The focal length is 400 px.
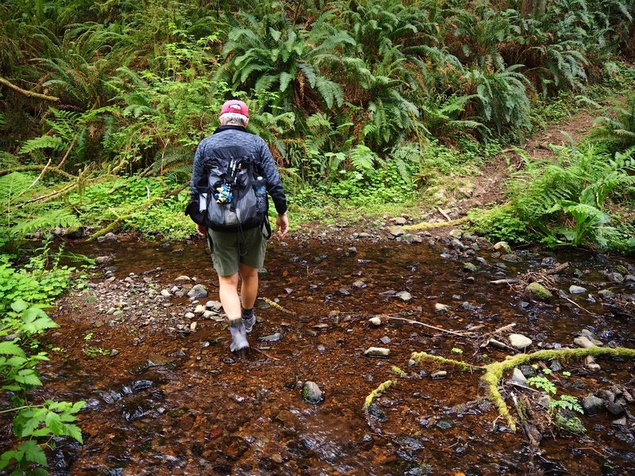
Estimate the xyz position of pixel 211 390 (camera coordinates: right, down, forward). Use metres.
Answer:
(-0.86, 1.25, 3.26)

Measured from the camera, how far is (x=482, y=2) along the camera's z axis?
1277 cm

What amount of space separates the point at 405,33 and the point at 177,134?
21.7ft

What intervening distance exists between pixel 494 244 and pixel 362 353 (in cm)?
379

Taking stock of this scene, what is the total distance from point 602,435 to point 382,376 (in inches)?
62.8

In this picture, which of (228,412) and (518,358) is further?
(518,358)

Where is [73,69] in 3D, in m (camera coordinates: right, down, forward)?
(-5.43, -3.75, 8.88)

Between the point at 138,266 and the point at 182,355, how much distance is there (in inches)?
95.9

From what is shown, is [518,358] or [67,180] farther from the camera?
[67,180]

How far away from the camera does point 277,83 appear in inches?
337

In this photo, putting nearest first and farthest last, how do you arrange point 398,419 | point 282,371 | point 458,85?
1. point 398,419
2. point 282,371
3. point 458,85

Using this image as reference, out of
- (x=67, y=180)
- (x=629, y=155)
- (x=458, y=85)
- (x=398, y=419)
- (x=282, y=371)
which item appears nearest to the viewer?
(x=398, y=419)

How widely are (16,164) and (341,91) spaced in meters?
6.73

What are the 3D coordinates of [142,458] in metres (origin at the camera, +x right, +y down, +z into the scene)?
(-1.12, 1.42, 2.56)

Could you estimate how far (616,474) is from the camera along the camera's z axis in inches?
98.1

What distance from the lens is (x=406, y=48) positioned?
405 inches

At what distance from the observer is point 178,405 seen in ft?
10.1

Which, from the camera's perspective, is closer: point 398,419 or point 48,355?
point 398,419

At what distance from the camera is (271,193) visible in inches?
150

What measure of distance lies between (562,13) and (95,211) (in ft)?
50.1

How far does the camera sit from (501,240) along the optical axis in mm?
6641

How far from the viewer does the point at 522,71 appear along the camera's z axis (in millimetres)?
11609

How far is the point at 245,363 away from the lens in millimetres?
3654
